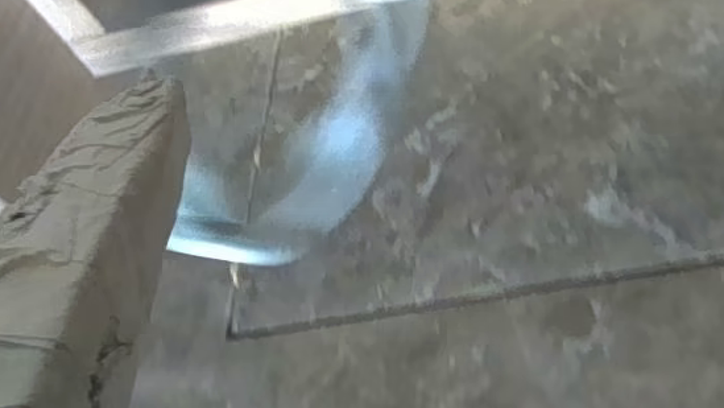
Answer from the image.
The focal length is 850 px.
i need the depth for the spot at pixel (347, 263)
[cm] 37.9 centimetres
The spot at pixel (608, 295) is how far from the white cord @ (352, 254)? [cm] White cord not visible
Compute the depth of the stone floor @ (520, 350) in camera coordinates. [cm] 32.1 centimetres
